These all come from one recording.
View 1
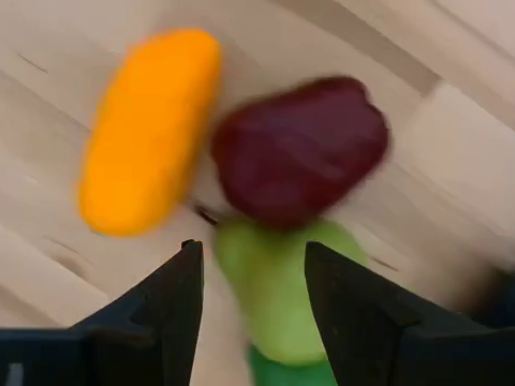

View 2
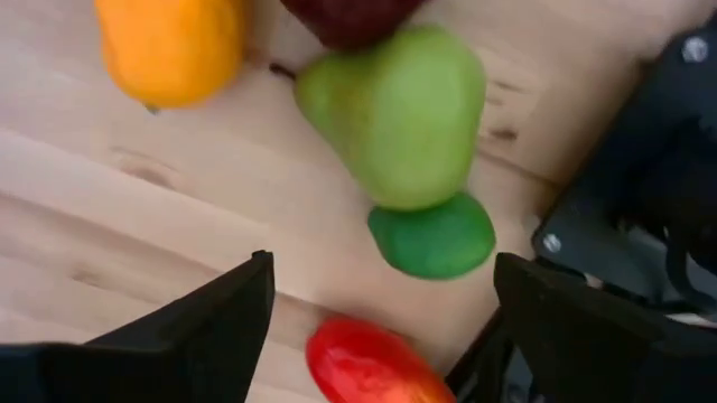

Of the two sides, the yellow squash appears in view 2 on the left.
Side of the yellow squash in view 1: left.
